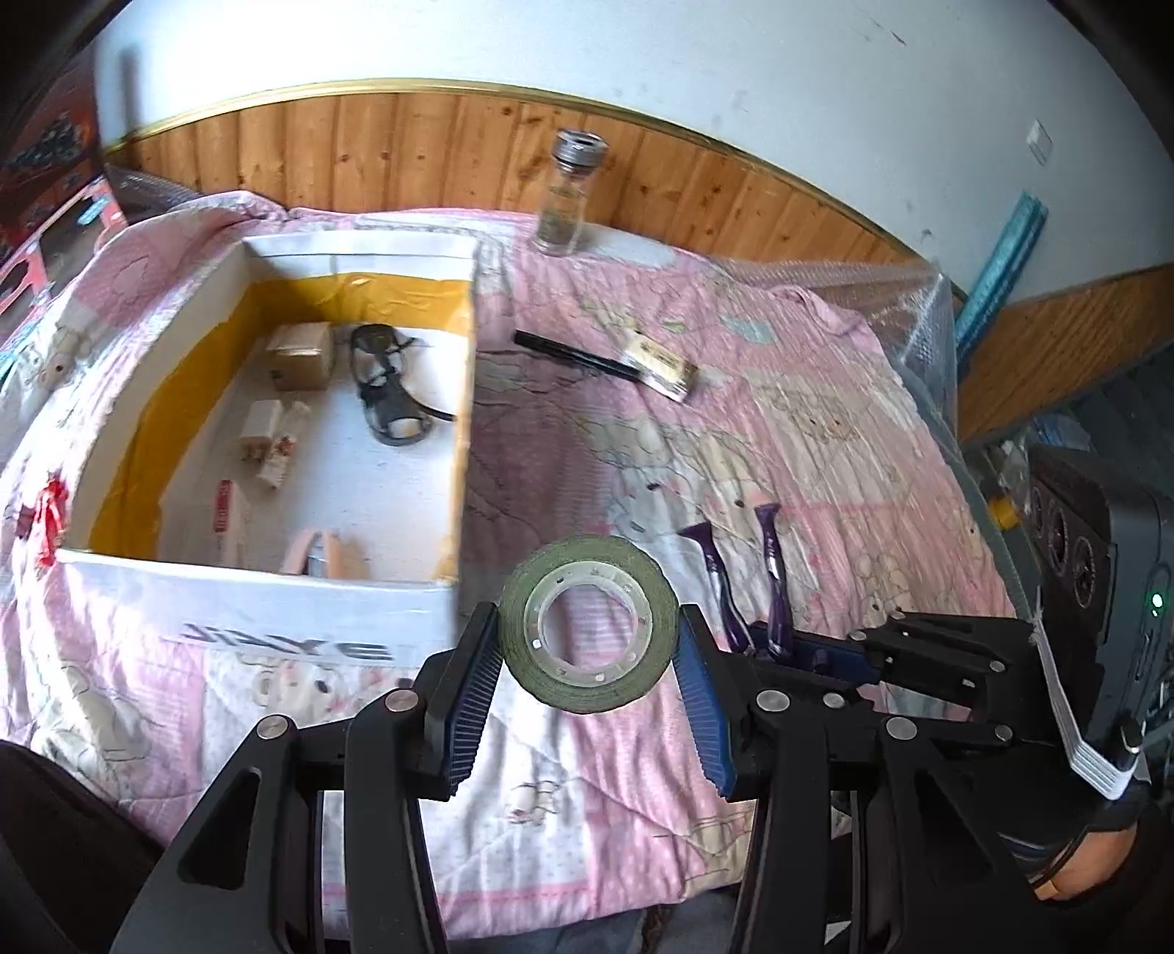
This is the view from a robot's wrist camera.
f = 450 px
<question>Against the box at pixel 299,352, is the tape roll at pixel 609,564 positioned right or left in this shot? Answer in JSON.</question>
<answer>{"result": "right"}</answer>
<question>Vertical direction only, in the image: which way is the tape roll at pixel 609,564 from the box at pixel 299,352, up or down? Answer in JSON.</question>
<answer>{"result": "down"}</answer>
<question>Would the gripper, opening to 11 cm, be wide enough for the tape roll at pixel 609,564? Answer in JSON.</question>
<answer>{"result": true}</answer>
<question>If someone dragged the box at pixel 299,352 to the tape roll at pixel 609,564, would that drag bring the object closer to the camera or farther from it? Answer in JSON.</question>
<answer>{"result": "closer"}</answer>
